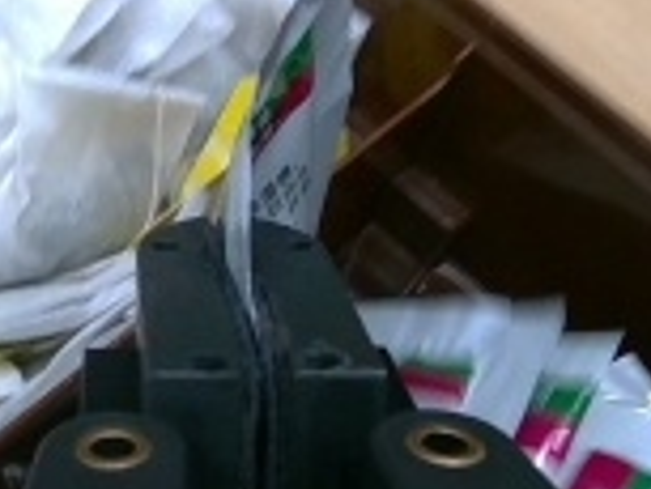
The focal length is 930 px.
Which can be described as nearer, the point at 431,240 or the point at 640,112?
the point at 431,240

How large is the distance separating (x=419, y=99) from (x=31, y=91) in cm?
6.5

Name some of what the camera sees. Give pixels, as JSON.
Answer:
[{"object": "sachet", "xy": [304, 74]}]

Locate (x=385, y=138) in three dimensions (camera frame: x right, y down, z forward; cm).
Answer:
(0.9, -1.8, 15.9)

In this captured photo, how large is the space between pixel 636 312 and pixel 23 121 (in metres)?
0.112

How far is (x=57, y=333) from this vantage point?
0.134m

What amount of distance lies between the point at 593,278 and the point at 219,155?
0.234 ft

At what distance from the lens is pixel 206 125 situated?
0.164m

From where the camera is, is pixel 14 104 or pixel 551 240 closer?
pixel 14 104

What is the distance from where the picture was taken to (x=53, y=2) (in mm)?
154

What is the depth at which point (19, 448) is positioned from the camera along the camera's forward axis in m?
0.116

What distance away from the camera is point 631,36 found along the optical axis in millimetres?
255

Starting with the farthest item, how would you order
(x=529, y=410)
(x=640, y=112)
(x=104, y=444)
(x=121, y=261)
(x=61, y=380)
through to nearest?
(x=640, y=112) → (x=529, y=410) → (x=121, y=261) → (x=61, y=380) → (x=104, y=444)

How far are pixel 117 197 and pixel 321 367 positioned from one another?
0.269 ft

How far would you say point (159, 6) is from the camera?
0.163m

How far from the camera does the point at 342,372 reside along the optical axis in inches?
3.16

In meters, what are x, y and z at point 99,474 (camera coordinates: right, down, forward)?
(-0.017, 0.017, 0.067)

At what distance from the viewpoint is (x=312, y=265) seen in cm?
10.0
